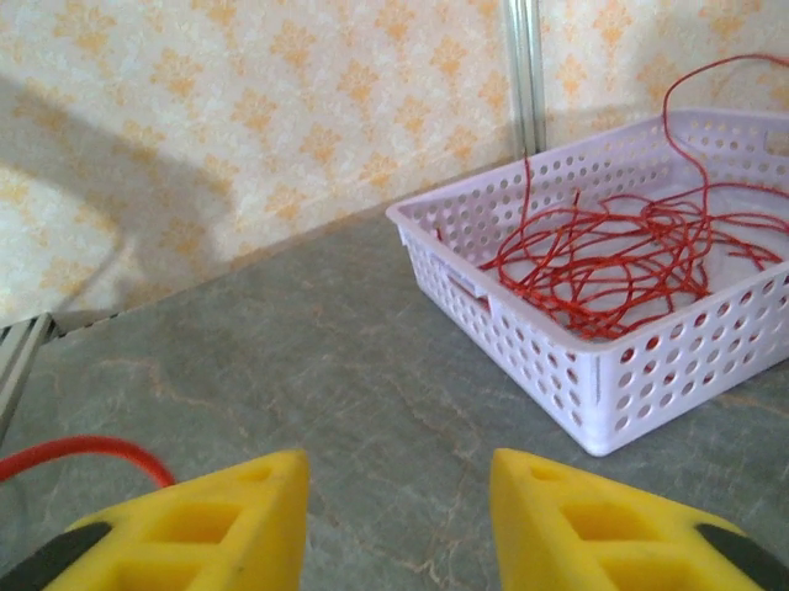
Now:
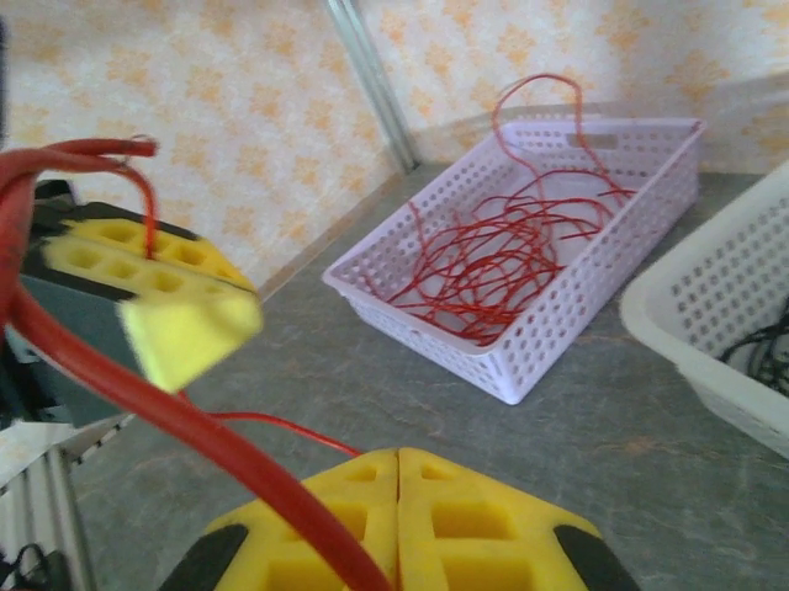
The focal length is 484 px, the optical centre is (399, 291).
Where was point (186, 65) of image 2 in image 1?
out of view
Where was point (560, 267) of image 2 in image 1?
[710, 293]
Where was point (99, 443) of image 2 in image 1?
[88, 326]
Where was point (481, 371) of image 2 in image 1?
[564, 385]
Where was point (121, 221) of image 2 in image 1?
moved
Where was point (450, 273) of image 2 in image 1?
[547, 264]
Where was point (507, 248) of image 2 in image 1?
[636, 252]
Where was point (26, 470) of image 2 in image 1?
[9, 328]
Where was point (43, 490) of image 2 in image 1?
[9, 353]
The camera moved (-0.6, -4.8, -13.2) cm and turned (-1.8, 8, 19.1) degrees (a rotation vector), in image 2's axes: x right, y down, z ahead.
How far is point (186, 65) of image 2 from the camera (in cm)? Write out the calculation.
Match in image 1: out of view, so can't triangulate
Estimated depth ≈ 65.8 cm
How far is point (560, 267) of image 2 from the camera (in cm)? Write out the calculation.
Match in image 1: (710, 293)
Lens distortion: small
Corrected for the turn = (710, 293) rotated by (1.8, -8, -19.1) degrees = (606, 194)
Disparity in y = 194 - 267 = -73 px
Pixels from centre = 194 - 291 = -97 px
Depth = (focal length · move down - pixels from centre · move ahead) / disparity = (484 · (-4.8) - (-97) · (-13.2)) / (-73) = (-2323.2 - 1280.4) / (-73) = -3603.6 / (-73) = 49.4 cm
